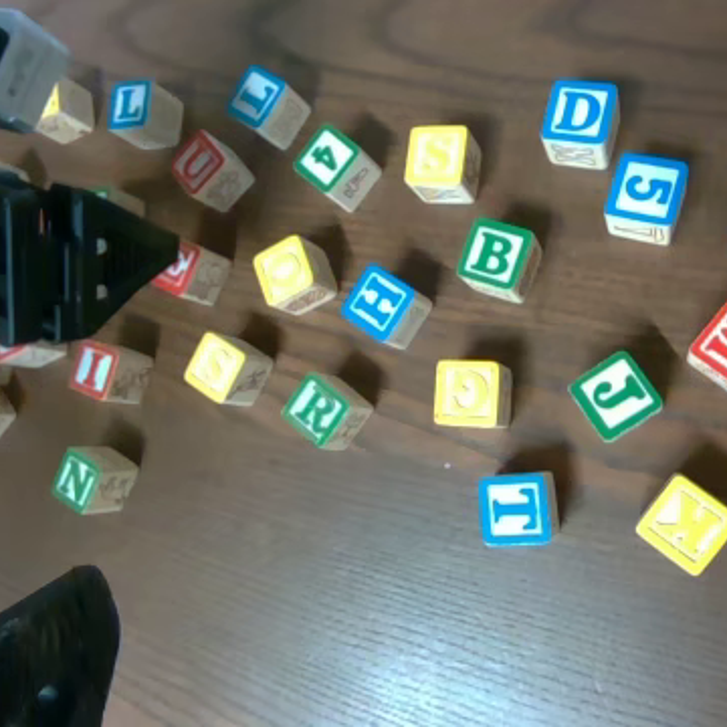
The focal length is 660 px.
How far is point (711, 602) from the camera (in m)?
0.286
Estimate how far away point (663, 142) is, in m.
0.319
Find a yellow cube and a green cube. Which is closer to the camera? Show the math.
Yellow cube: pixel (687, 524), depth: about 26.7 cm
Green cube: pixel (503, 251), depth: about 30.7 cm
Compare the depths: 26.7 < 30.7
Closer to the camera: yellow cube
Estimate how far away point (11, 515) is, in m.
0.429
